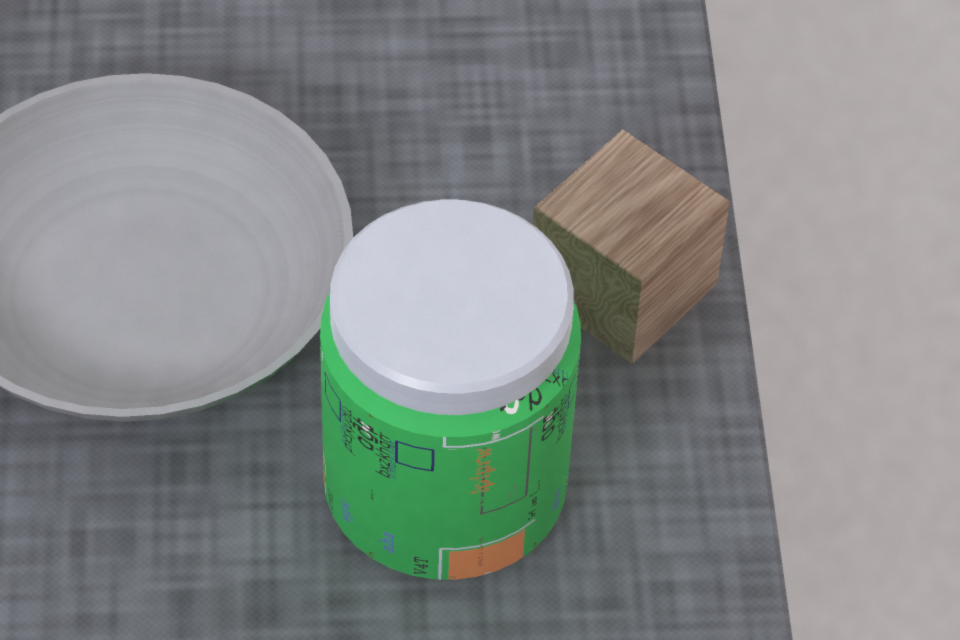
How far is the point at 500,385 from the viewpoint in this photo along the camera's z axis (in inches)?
34.19

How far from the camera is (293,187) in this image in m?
1.020

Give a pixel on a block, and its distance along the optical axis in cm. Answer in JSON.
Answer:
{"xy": [634, 242], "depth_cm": 97.6}

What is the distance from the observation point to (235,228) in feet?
3.370

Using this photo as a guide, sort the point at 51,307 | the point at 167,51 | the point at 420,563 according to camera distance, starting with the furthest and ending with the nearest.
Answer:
the point at 167,51 → the point at 51,307 → the point at 420,563

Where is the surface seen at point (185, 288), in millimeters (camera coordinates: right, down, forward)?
(-101, -11, 1012)

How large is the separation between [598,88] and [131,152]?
6.80 inches

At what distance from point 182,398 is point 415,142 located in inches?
5.68

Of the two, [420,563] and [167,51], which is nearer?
[420,563]

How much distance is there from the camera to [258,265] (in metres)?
1.018

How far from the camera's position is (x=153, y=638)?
934mm

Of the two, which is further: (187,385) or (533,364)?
(187,385)

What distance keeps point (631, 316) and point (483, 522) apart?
10.4cm

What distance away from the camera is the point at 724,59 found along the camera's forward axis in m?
1.938

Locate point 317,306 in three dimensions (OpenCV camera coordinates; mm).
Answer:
(-54, -4, 984)

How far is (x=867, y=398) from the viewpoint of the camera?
5.832 ft

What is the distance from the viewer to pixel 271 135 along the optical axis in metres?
1.023

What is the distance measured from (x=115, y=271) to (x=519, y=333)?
7.71 inches
